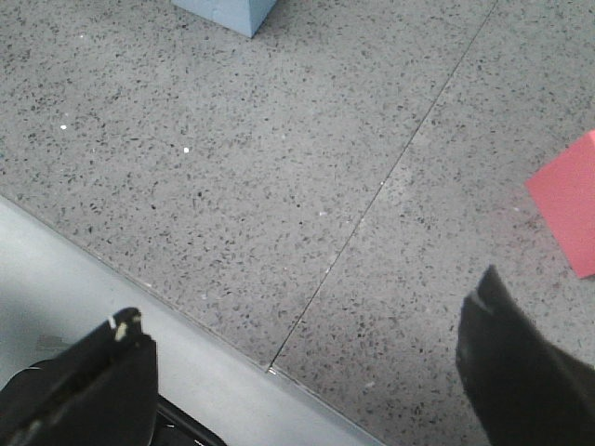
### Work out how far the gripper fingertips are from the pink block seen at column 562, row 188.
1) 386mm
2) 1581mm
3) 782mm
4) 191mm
4

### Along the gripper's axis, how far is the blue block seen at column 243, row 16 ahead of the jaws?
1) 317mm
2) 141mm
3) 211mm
3

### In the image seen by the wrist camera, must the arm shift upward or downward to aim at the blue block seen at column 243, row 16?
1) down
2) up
2

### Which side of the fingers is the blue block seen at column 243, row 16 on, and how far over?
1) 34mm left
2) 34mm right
1

